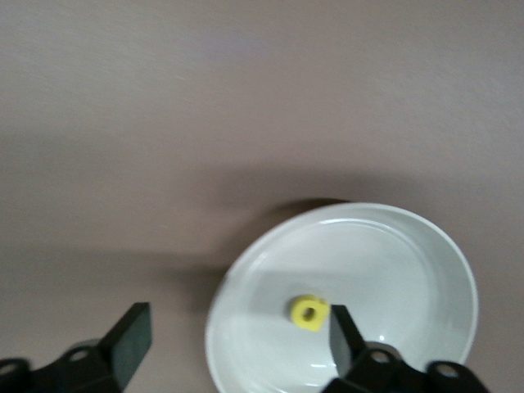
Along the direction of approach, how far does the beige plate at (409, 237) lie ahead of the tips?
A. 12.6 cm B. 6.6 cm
B.

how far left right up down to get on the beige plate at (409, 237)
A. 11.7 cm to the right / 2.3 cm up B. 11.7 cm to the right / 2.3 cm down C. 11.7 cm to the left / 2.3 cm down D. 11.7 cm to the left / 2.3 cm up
A.

